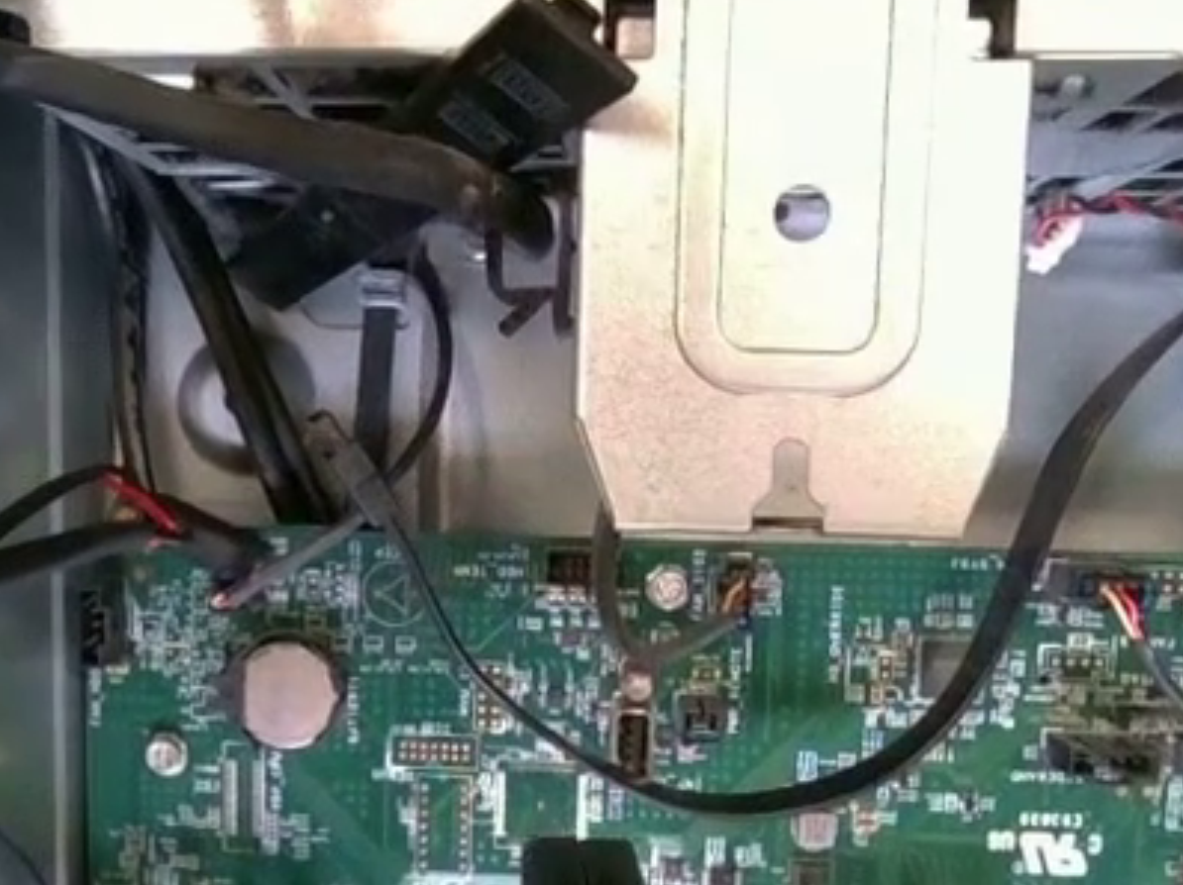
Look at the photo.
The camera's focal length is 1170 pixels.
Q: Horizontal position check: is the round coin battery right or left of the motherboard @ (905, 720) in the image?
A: Left
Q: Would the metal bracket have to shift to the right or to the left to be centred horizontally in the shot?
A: Left
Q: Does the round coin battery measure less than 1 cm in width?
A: No
